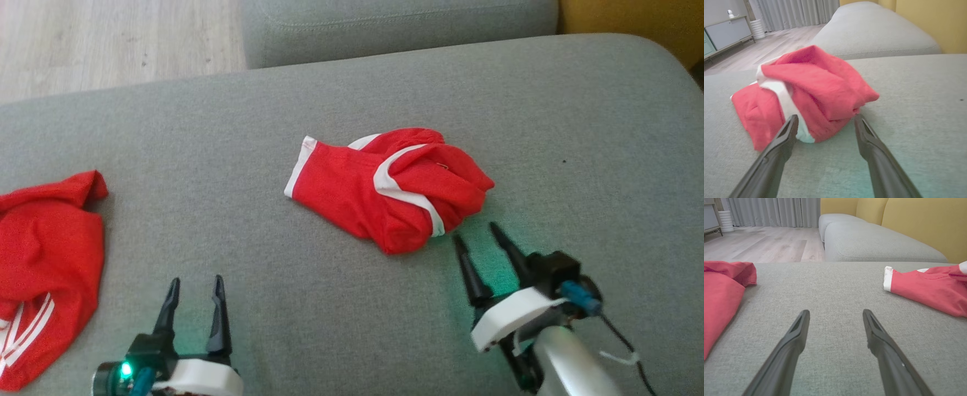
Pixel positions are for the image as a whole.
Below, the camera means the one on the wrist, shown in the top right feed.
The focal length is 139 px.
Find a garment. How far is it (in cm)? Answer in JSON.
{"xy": [812, 93], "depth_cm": 13.6}
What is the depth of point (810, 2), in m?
3.095
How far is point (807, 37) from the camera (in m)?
2.408
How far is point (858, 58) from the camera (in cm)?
52.0
